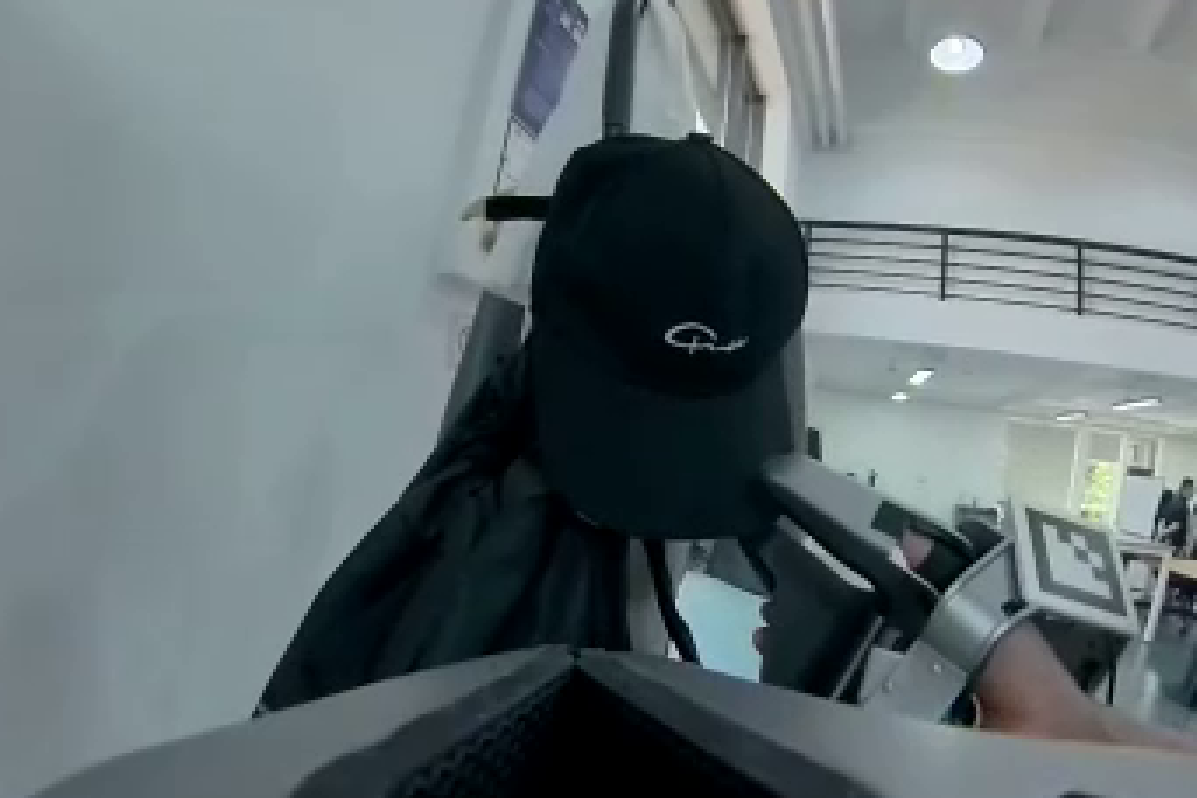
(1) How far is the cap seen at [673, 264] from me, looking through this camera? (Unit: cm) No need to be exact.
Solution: It's roughly 28 centimeters from the lens.
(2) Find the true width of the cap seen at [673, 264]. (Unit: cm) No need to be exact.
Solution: Best guess: 15 centimeters.
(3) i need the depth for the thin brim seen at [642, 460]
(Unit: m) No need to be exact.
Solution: It's roughly 0.29 meters from the lens.
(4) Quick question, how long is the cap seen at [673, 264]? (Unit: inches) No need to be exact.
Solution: It's about 9 inches long.
